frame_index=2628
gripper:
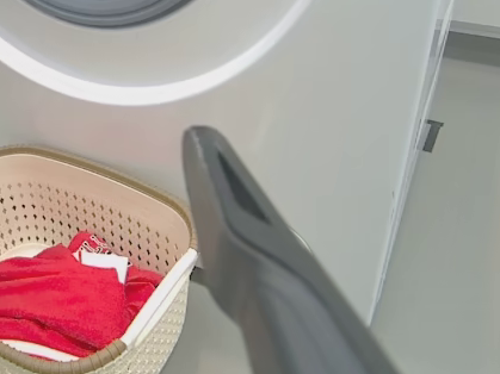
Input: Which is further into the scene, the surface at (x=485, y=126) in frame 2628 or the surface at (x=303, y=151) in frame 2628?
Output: surface at (x=485, y=126) in frame 2628
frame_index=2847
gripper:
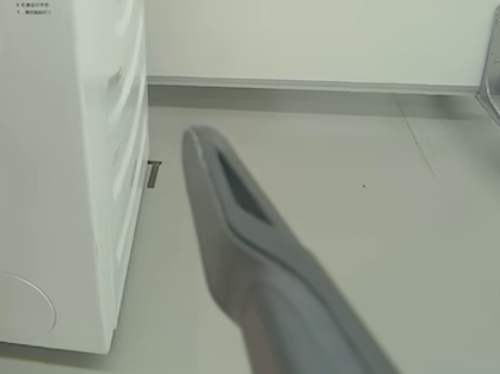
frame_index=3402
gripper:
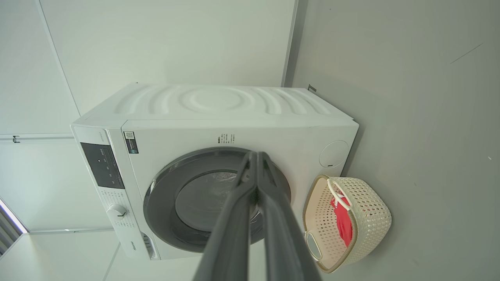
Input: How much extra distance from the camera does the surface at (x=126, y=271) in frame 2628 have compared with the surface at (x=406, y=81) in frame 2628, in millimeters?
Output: 134
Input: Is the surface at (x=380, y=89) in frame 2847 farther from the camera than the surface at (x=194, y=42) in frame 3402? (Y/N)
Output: Y
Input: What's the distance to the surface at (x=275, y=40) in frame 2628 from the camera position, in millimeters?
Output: 486
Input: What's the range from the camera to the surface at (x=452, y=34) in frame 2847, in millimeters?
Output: 1083
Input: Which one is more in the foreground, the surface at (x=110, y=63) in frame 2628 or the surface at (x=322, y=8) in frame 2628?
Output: surface at (x=322, y=8) in frame 2628
